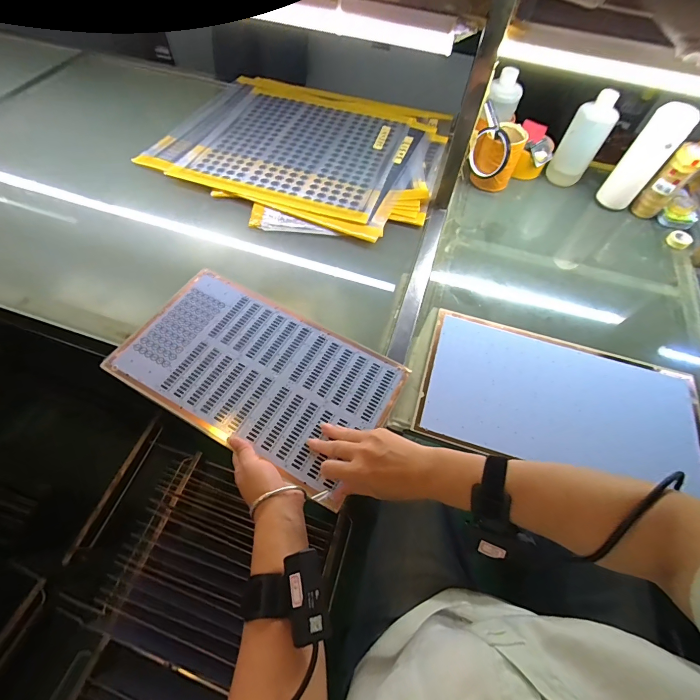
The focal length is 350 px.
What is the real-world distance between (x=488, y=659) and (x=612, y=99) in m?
0.809

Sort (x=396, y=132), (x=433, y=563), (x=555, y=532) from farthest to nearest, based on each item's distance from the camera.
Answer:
(x=396, y=132) > (x=433, y=563) > (x=555, y=532)

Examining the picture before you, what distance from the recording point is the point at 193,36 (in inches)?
58.67

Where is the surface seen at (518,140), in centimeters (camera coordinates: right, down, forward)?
(32.5, -40.4, 67.7)

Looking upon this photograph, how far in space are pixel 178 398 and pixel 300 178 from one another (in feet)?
1.626

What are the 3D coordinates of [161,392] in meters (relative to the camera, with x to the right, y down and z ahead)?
(-0.263, 0.059, 0.488)

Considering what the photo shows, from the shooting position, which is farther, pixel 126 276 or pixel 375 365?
pixel 126 276

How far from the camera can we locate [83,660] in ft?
2.397

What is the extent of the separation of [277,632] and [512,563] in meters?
0.409

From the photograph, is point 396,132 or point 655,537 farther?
point 396,132

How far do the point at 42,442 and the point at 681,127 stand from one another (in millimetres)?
1761

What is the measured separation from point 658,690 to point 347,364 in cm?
41.4

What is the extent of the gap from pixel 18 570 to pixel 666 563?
106.1cm

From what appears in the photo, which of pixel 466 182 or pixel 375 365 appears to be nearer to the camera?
pixel 375 365

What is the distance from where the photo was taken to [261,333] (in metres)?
0.546

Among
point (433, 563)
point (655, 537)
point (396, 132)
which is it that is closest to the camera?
point (655, 537)

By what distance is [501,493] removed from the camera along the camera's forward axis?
0.344 m

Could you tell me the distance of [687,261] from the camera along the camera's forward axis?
67.4 cm

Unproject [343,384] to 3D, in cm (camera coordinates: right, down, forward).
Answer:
(-1.0, 5.1, 51.2)

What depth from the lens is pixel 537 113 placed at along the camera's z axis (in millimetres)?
689

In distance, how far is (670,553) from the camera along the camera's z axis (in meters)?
0.262

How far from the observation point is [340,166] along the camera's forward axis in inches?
29.27

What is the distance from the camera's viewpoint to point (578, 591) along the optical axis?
0.497 meters
